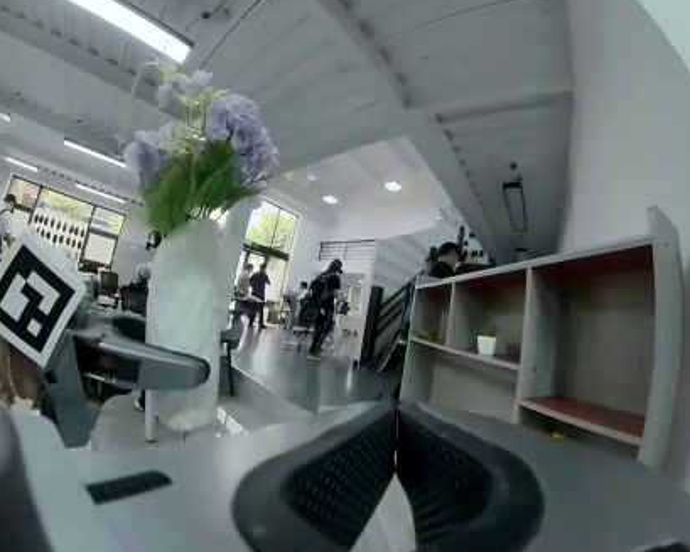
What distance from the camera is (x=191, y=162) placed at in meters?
0.185

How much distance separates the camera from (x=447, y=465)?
6.7cm

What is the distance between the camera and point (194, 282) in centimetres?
22.0

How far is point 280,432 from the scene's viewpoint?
7.8 centimetres

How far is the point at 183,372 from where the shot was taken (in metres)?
0.194

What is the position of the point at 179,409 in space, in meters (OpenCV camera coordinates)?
(-0.148, 0.112, 0.196)

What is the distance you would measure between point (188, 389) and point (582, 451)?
0.843 ft

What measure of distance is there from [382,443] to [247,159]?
0.210 m

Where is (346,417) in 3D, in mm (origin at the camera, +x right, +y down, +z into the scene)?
(-1, 53, 89)

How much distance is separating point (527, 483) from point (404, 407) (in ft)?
0.190

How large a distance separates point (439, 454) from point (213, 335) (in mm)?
222

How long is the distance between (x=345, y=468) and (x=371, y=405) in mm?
29

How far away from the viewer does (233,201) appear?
0.234 meters

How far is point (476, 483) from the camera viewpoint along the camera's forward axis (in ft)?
0.175

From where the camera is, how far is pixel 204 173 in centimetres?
19.5

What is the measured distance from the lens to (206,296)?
0.742 ft

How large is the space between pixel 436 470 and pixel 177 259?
243mm

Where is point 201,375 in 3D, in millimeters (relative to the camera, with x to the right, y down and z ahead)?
(-125, 83, 205)
